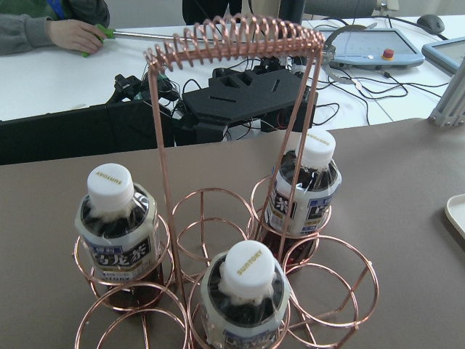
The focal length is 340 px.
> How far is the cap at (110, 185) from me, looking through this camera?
roughly 9.4 in
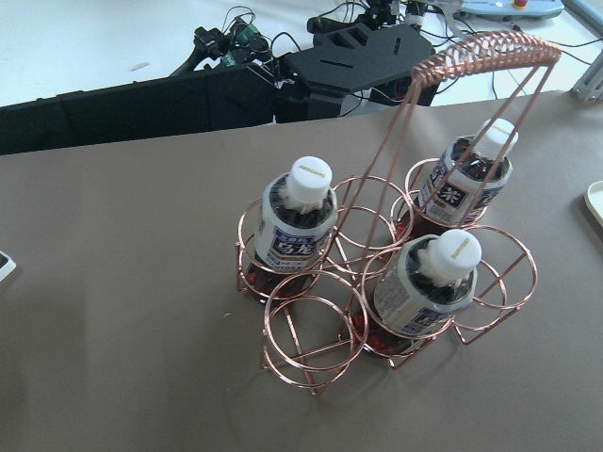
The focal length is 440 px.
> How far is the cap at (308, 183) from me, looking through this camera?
roughly 13.3 in
